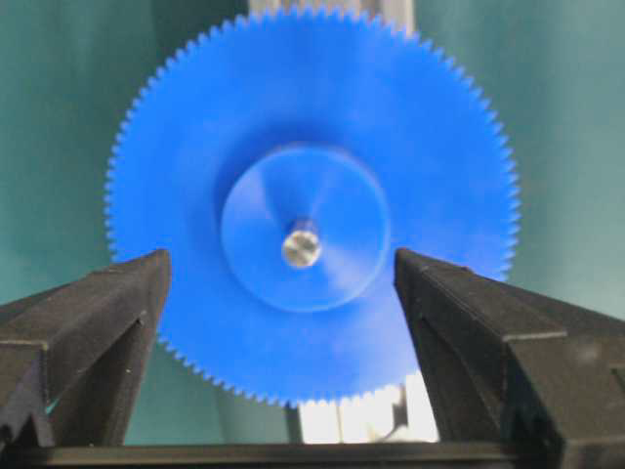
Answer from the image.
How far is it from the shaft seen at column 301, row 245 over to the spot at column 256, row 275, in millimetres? 29 millimeters.
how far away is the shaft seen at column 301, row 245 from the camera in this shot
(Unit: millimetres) 199 millimeters.
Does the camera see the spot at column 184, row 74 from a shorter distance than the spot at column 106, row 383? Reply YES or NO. NO.
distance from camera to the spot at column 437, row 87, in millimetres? 206 millimeters.
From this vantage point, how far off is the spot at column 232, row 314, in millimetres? 235 millimeters.
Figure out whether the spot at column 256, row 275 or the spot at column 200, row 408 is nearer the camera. The spot at column 256, row 275.
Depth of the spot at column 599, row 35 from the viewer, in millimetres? 248 millimeters.
